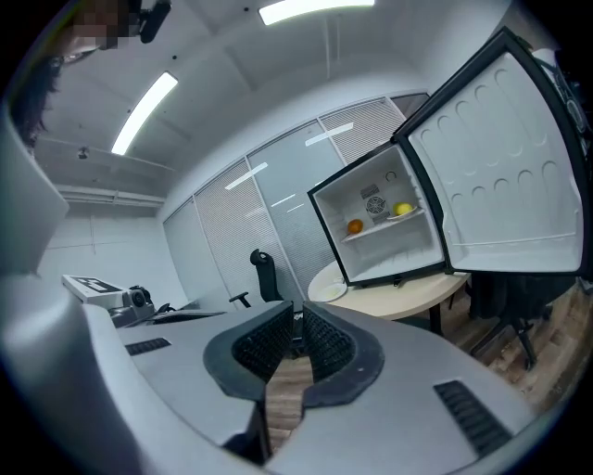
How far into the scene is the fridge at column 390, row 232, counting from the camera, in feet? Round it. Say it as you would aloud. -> two feet
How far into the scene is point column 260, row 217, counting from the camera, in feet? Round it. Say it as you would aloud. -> six feet
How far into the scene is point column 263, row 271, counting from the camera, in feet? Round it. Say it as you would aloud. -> five feet
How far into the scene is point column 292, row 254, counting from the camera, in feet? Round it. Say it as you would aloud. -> five feet
